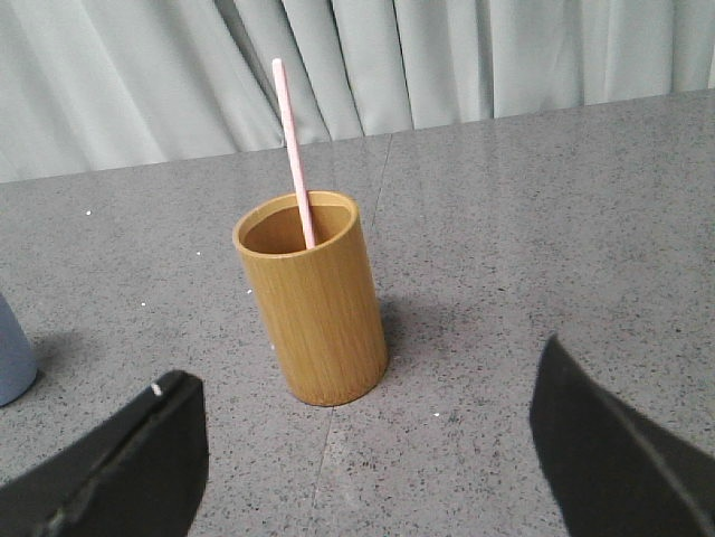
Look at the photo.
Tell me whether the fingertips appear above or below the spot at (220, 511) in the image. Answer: In the image, the fingertips are above the spot at (220, 511).
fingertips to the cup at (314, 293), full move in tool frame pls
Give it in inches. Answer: The fingertips will meet the cup at (314, 293) after a gripper-frame move of 1.1 inches to the left, 2.6 inches down and 8.0 inches forward.
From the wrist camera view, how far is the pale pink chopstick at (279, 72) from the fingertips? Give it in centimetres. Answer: The distance from the fingertips to the pale pink chopstick at (279, 72) is 29.3 centimetres.
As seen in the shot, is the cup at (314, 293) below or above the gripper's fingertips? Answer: In the shot, the cup at (314, 293) is above the gripper's fingertips.
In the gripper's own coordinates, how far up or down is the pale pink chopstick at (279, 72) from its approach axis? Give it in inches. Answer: The up/down offset of the pale pink chopstick at (279, 72) from the tool axis, in the tool frame, is 2.2 inches up.
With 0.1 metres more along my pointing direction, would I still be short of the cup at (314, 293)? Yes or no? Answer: yes
